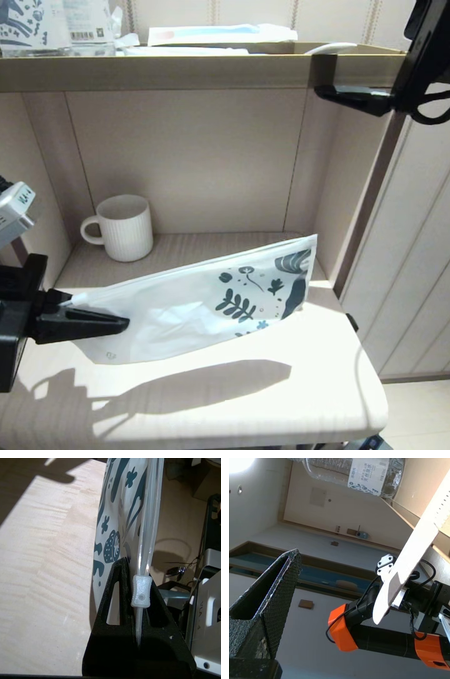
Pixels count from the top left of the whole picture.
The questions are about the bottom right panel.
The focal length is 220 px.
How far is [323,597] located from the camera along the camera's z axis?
169.2cm

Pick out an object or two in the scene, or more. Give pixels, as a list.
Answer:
- white comb [417,542]

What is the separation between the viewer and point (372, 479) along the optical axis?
13.66 inches

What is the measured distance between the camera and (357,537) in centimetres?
329.9

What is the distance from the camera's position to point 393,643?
68.4cm

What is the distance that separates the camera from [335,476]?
0.367 meters

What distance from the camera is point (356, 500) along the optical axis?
3245 millimetres
